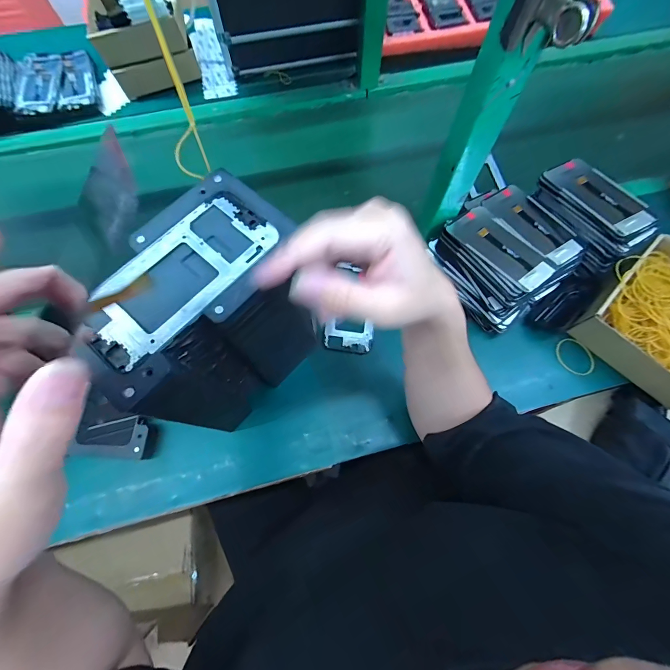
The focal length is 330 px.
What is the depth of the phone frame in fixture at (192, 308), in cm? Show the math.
Edge pixels: (99, 349), (255, 217)
True size: about 16.0 cm
Apparent size = sqrt((255 - 99)^2 + (349 - 217)^2) = 204 px
Distance from the camera = focal length * true size / apparent size = 330 * 16.0 / 204 = 25.9 cm
